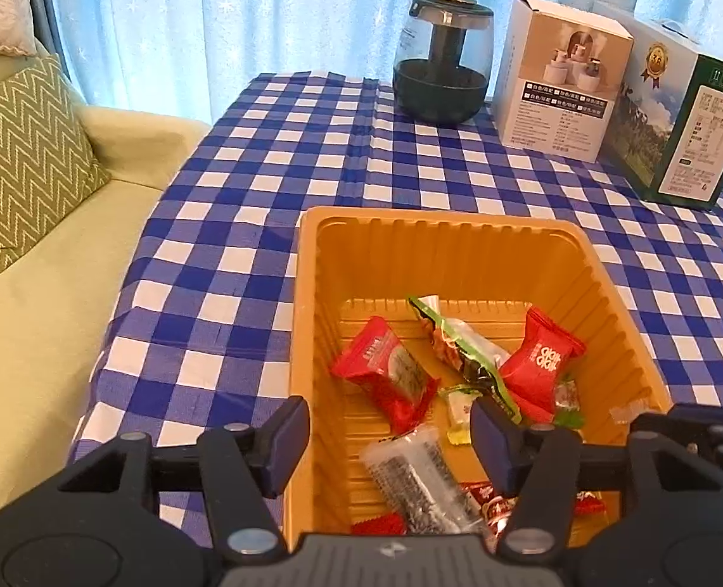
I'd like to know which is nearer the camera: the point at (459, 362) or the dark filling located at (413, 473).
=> dark filling located at (413, 473)
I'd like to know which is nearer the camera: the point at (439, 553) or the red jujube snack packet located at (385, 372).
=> point at (439, 553)
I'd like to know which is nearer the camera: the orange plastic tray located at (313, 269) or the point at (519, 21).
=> orange plastic tray located at (313, 269)
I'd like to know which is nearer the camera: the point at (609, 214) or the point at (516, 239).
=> point at (516, 239)
